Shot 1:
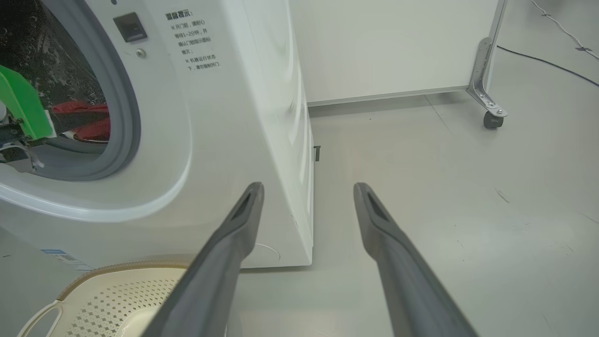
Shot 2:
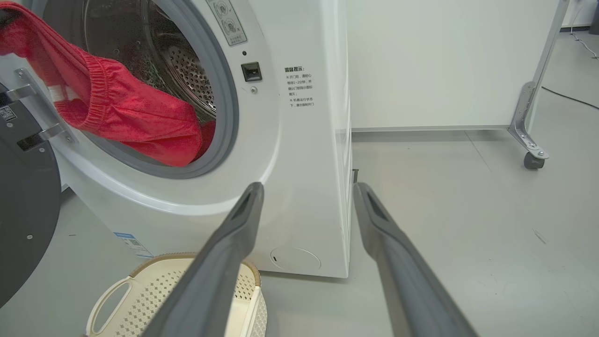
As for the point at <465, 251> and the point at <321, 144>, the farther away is the point at <465, 251>.
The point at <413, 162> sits 84.6cm from the camera.
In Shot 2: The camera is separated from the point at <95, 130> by 27.4cm.
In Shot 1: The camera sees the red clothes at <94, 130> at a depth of 37.3cm.
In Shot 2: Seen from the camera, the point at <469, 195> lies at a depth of 68.2cm.
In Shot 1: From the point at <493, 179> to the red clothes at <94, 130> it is 87.1cm.
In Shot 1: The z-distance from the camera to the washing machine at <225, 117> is 23.9cm.
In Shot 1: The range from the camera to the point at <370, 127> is 84.5cm.
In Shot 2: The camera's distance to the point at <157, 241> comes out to 55.3cm.
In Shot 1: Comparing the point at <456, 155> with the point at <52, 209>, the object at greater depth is the point at <456, 155>.
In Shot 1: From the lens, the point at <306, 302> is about 45.1cm away.
